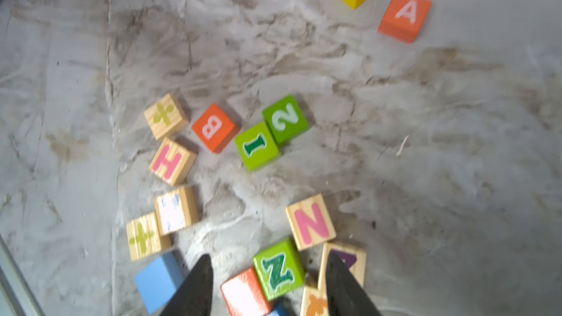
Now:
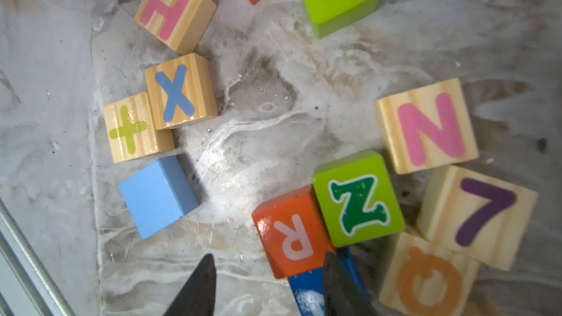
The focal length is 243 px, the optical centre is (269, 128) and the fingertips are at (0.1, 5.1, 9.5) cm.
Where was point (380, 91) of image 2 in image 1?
[289, 200]
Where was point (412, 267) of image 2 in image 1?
[312, 308]
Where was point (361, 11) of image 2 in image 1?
[272, 160]
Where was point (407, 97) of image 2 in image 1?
[298, 205]
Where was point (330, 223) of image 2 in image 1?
[264, 285]
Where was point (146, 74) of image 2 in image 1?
[155, 200]
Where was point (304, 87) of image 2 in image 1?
[248, 200]
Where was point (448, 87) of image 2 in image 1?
[316, 199]
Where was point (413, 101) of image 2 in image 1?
[301, 207]
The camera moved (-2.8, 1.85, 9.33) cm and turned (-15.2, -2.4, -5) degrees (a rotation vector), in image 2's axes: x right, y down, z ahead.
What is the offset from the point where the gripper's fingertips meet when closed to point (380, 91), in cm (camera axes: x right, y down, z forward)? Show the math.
Same point in image 1: (289, 200)
Lens distortion: small
With the camera's turn undone = (289, 200) rotated by (15.2, 2.4, 5) degrees = (295, 136)
Parallax in x = 295 − 380 = -85 px
Pixels from centre = 295 − 269 = 26 px
Depth = (focal length × move right − pixels from centre × move ahead) / parallax = (243 × (-2.8) − 26 × 9.33) / (-85) = (-680.4 − 242.58) / (-85) = -922.98 / (-85) = 10.9 cm
Right of the camera ≈ 5.0 cm
Down from the camera ≈ -1.5 cm
Offset = (right, down, depth) − fingertips = (5.0, -1.5, 10.9) − (0.1, 5.1, 9.5) = (4.9, -6.6, 1.4) cm
Between the fingers? no
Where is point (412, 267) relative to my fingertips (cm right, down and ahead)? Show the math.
Same point in image 1: (312, 308)
Lens distortion: small
With the camera's turn undone = (312, 308) rotated by (15.2, 2.4, 5) degrees = (305, 227)
Parallax in x = 305 − 412 = -107 px
Pixels from centre = 305 − 269 = 36 px
Depth = (focal length × move right − pixels from centre × move ahead) / parallax = (243 × (-2.8) − 36 × 9.33) / (-107) = (-680.4 − 335.88) / (-107) = -1016.28 / (-107) = 9.5 cm
Right of the camera ≈ 5.6 cm
Down from the camera ≈ 5.1 cm
Offset = (right, down, depth) − fingertips = (5.6, 5.1, 9.5) − (0.1, 5.1, 9.5) = (5.5, 0.0, 0.0) cm
Between the fingers? no
